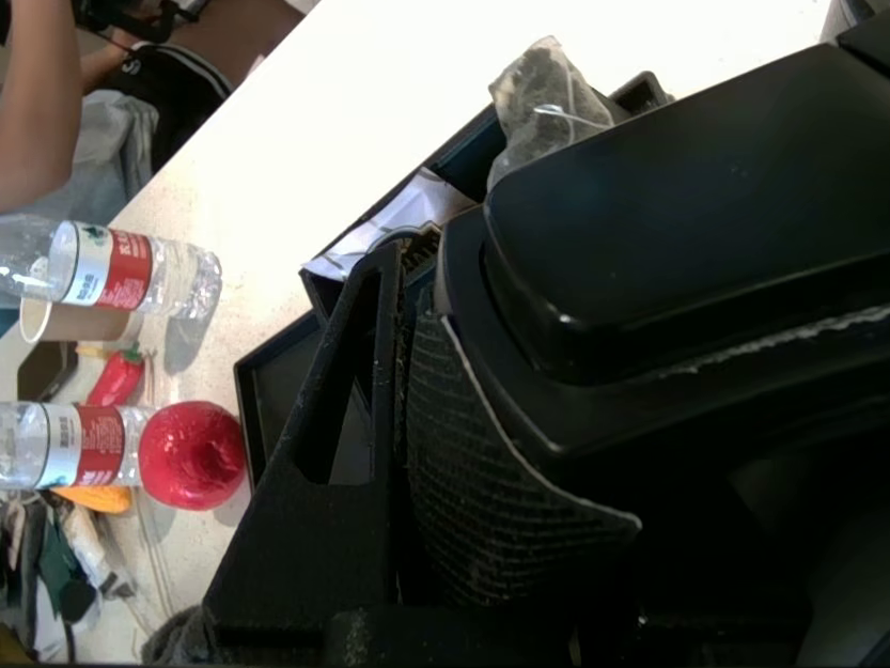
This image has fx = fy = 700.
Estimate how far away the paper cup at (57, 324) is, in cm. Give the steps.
Physical size ~ 9.8 cm
Endpoints: (19, 319), (125, 333)
Apparent size = sqrt((125 - 19)**2 + (333 - 319)**2) = 107 px
Distance from the camera = focal length * physical size / apparent size = 700 * 9.8 / 107 = 64.1 cm
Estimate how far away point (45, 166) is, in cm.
86.1
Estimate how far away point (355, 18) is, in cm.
49.4
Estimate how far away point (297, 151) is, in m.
0.529
